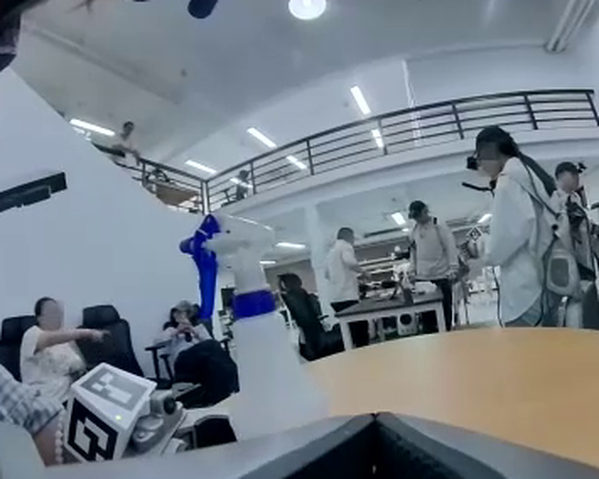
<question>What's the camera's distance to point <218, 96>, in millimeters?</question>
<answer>4649 millimeters.</answer>
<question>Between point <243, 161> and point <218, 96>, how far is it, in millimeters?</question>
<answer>About 1325 millimeters.</answer>
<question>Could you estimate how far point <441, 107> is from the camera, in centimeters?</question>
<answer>326.6 centimeters, roughly.</answer>
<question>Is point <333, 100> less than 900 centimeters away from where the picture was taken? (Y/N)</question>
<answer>Y</answer>
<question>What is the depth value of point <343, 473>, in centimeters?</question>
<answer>Maybe 6.5 centimeters.</answer>
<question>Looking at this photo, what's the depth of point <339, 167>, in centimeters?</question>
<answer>Depth: 380.2 centimeters.</answer>
